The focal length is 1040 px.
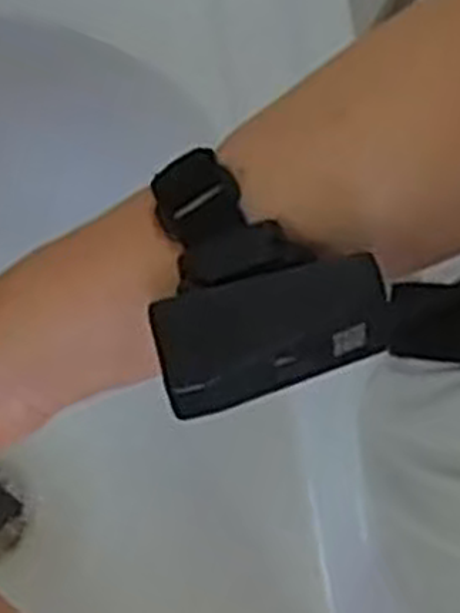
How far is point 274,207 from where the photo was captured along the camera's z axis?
0.32m

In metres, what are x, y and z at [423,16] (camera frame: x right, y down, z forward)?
(0.057, -0.085, 0.308)

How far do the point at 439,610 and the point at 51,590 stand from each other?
0.29m

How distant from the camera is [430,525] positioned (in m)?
0.38

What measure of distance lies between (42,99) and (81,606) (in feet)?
0.96

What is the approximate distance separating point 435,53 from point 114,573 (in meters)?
0.40

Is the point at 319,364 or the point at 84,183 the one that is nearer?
the point at 319,364

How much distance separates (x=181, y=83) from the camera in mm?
542

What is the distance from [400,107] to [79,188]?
320 millimetres

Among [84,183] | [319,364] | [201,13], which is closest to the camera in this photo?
[319,364]

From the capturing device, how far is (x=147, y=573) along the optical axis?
0.61 meters

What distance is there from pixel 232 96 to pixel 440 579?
27.6 cm

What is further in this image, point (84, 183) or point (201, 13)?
point (84, 183)

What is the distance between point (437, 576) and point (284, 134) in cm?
16.7

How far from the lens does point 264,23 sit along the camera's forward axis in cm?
54.4

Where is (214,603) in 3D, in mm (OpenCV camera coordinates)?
(-10, 170, 605)

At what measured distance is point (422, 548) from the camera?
1.266 ft

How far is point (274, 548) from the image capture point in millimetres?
603

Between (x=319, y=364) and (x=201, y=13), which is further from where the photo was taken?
(x=201, y=13)

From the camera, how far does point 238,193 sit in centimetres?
32.8

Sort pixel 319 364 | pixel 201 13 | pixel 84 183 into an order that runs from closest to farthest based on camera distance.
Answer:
pixel 319 364 < pixel 201 13 < pixel 84 183

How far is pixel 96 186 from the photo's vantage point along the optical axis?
1.952 ft

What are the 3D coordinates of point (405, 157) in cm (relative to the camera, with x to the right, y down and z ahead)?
(5.2, -4.5, 31.5)
